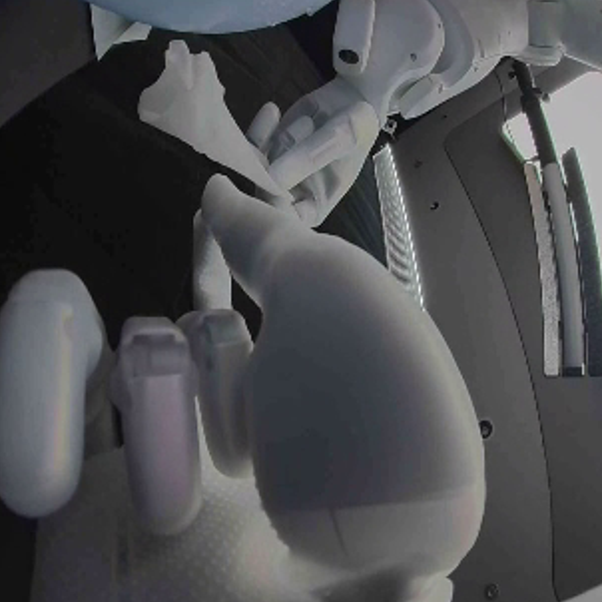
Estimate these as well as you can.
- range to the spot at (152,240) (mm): 587
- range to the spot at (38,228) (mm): 360
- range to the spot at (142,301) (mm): 530
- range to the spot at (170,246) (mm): 627
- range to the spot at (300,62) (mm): 1895
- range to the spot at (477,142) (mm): 1725
